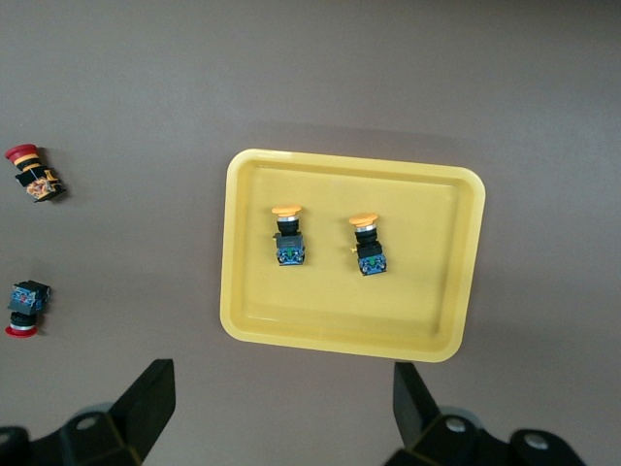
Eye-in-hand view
The yellow tray is roughly 13.1 inches across.
In this image, the depth of the yellow tray is roughly 21.3 inches.
